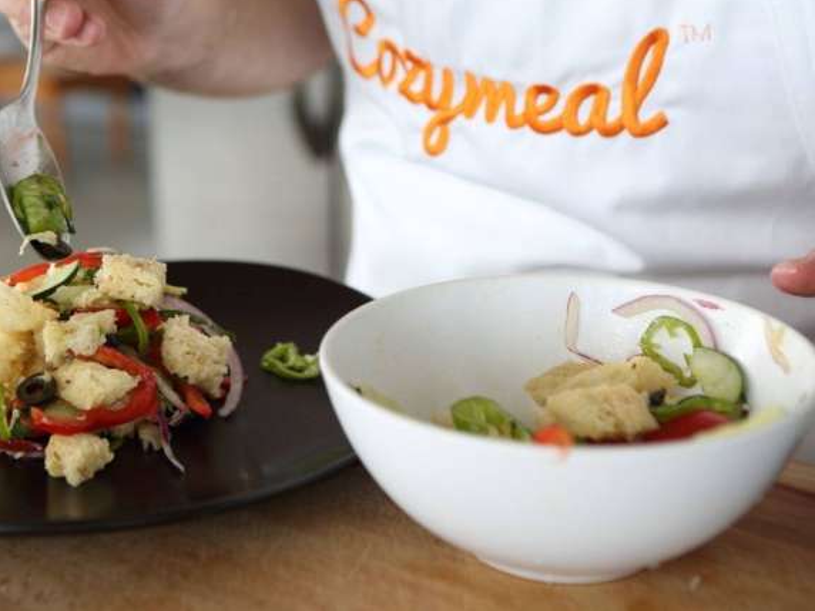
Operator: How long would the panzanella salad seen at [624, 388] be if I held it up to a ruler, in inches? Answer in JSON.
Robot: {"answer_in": 5.8}
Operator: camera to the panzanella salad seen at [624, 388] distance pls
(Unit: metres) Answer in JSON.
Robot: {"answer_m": 0.667}
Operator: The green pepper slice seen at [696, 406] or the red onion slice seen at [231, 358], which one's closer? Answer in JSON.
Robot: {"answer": "green pepper slice"}
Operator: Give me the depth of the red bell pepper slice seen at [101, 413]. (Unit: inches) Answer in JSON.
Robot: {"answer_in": 30.0}
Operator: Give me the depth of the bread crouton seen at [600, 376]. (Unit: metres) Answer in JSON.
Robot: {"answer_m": 0.697}
